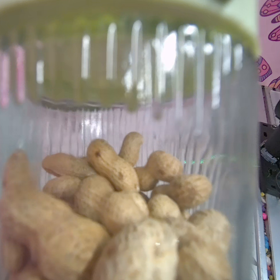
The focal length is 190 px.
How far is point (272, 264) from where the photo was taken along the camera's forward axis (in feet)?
1.02

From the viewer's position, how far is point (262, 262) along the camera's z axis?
12.05 inches

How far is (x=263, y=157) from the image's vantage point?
1.442 feet

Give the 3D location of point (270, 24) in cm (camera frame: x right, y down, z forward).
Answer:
(34.9, -29.4, 60.3)

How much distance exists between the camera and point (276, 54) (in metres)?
0.64

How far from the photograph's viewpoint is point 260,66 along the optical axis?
0.67 meters

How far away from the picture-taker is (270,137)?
439 millimetres

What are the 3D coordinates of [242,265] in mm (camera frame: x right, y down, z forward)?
(145, 171, 302)

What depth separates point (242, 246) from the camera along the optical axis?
1.050ft

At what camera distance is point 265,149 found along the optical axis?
445 millimetres

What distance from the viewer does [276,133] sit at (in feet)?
1.39
